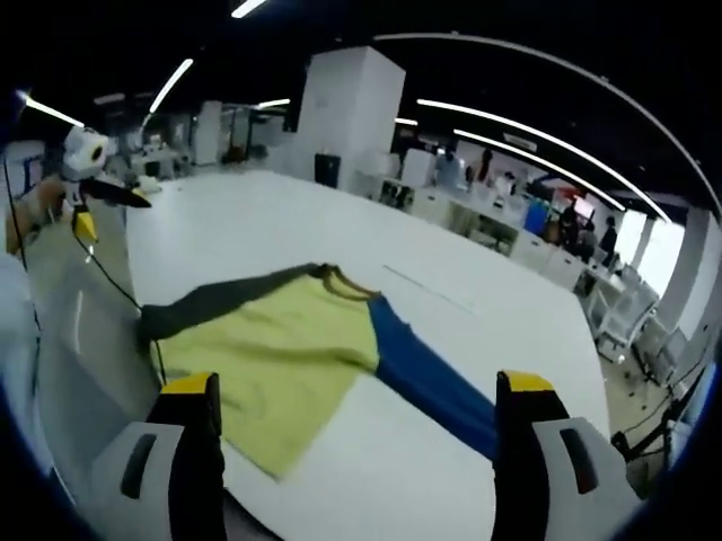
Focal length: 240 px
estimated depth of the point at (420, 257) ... 748mm.
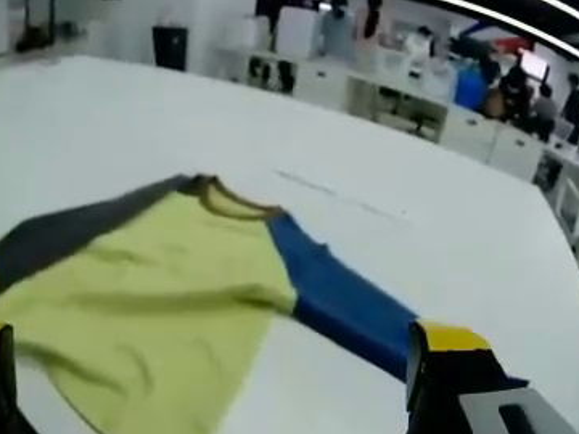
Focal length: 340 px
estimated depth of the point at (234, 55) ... 3137mm.
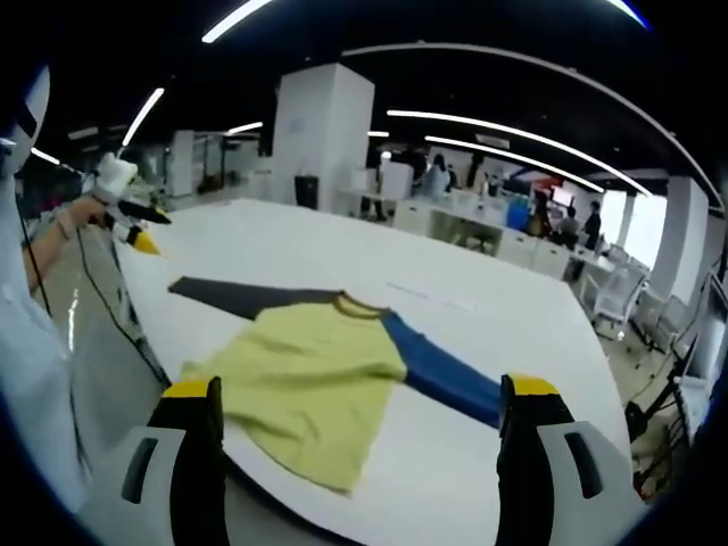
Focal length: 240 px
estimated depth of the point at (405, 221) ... 2559mm.
